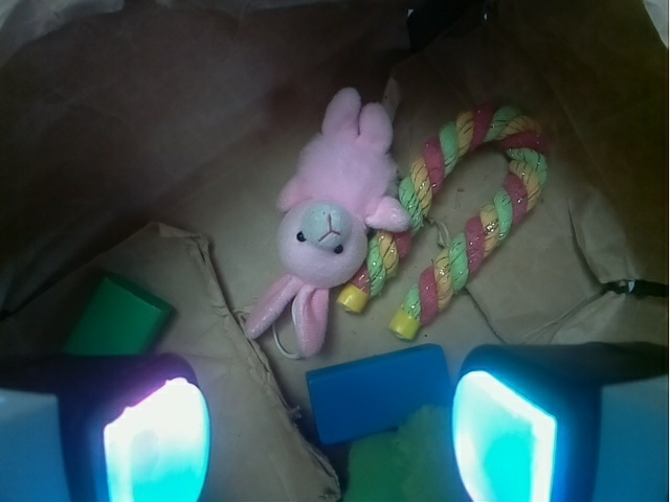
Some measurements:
Operator: If I'm looking into the lens and want the green block at column 121, row 319 moved next to the pink bunny, do I move it to my left or right? Answer in JSON.
Robot: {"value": "left"}
Operator: Printed on a clear overhead transparency and flipped over, which side of the pink bunny would the green block at column 121, row 319 show up on, left or right? Answer in JSON.
Robot: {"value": "right"}
Operator: For a loop over y counting up from 0 in top-left-origin pixel coordinates, which is reached first, the blue block at column 361, row 397 or the pink bunny? Answer in JSON.
Robot: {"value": "the pink bunny"}
